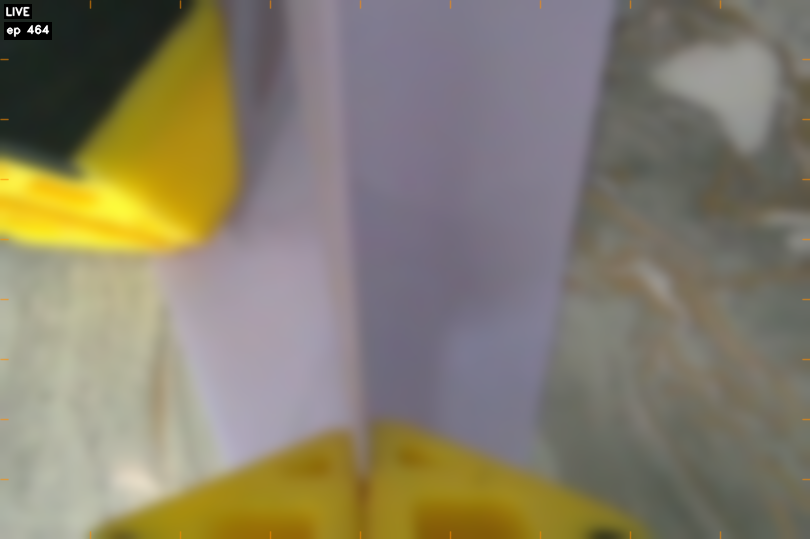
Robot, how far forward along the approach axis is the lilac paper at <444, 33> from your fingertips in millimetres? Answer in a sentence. The along-axis distance from the fingertips to the lilac paper at <444, 33> works out to 69 millimeters.
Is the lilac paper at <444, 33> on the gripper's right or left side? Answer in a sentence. With the gripper as reference, the lilac paper at <444, 33> sits to the right.
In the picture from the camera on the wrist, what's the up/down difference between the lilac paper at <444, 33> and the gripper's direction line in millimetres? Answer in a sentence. In the tool frame, the up-or-down offset from the tool line to the lilac paper at <444, 33> is 42 millimeters up.
